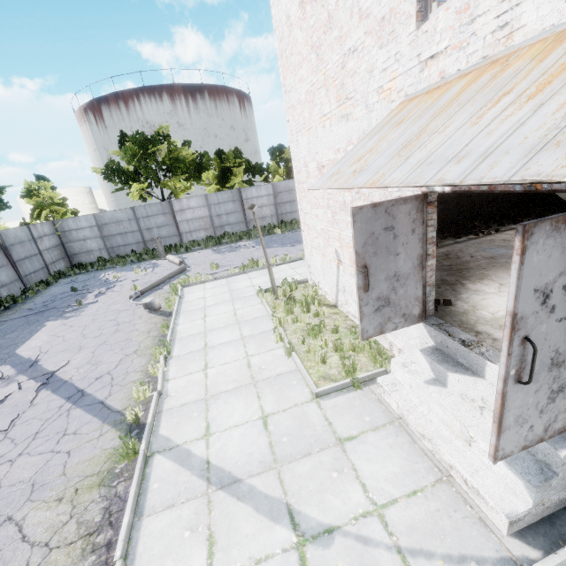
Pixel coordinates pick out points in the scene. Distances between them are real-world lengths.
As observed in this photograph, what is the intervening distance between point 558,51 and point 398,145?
1179mm

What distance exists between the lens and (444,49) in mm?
3334

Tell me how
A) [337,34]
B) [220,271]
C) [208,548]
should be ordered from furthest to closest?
[220,271] > [337,34] > [208,548]

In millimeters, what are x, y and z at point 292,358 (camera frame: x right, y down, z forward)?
(215, 1753, 6562)

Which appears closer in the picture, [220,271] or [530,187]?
[530,187]

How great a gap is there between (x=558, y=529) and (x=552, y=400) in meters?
1.72

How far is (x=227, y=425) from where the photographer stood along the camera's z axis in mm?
5008

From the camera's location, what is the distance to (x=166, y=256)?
1880 cm

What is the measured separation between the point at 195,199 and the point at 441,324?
22771 millimetres

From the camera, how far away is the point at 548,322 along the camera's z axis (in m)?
2.17

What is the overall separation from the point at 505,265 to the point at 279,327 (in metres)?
5.65

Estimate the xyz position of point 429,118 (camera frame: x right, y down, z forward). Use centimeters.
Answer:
(145, -163, 280)

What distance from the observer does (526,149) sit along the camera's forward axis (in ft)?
4.89

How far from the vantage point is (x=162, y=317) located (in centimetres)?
1005

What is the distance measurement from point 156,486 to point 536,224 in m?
5.38

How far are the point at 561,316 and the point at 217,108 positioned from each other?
3678 inches

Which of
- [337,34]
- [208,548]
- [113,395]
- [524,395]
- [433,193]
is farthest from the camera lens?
[113,395]

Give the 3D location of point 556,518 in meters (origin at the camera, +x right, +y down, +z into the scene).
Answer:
(2.98, 2.56, 3.08)

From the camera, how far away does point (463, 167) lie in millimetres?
1765

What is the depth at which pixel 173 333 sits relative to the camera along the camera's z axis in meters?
8.73

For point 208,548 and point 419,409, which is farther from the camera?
point 419,409

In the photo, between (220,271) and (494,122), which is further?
(220,271)

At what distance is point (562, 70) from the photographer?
180 centimetres
